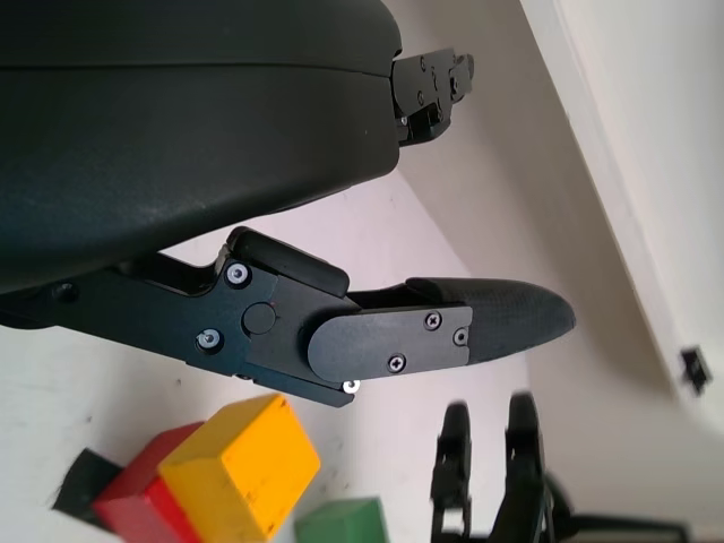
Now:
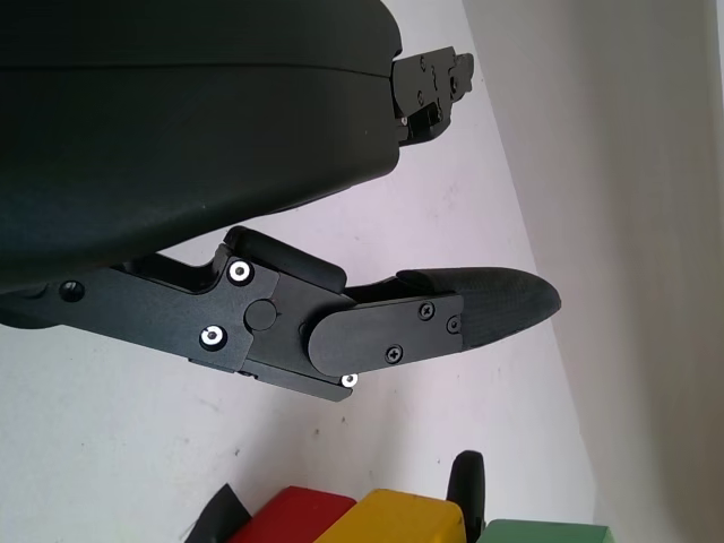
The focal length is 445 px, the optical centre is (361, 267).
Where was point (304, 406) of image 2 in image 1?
[158, 364]
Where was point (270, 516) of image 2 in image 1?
[138, 460]
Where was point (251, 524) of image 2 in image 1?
[125, 472]
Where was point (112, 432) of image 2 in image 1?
out of view
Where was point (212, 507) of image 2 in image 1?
[75, 471]
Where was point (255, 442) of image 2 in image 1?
[108, 407]
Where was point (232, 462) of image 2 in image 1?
[85, 428]
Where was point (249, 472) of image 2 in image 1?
[108, 432]
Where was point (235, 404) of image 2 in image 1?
[73, 381]
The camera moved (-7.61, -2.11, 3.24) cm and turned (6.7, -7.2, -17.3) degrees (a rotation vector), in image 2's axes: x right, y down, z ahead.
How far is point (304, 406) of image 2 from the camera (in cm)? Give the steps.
Same point in image 1: (158, 364)
Lens distortion: small
With the camera's turn undone = (158, 364) rotated by (-6.7, 7.2, 17.3) degrees = (191, 357)
Disparity in x = 191 - 304 = -113 px
Pixels from centre = 191 - 361 = -170 px
Depth = (focal length * move right - pixels from centre * move ahead) / disparity = (445 * (-7.61) - (-170) * 3.24) / (-113) = (-3386.45 - (-550.8)) / (-113) = -2835.65 / (-113) = 25.1 cm
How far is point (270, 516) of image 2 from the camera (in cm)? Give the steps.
Same point in image 1: (138, 460)
Lens distortion: small
With the camera's turn undone = (138, 460) rotated by (-6.7, 7.2, 17.3) degrees = (141, 442)
Disparity in x = 141 - 270 = -129 px
Pixels from centre = 141 - 361 = -220 px
Depth = (focal length * move right - pixels from centre * move ahead) / disparity = (445 * (-7.61) - (-220) * 3.24) / (-129) = (-3386.45 - (-712.8)) / (-129) = -2673.65 / (-129) = 20.7 cm
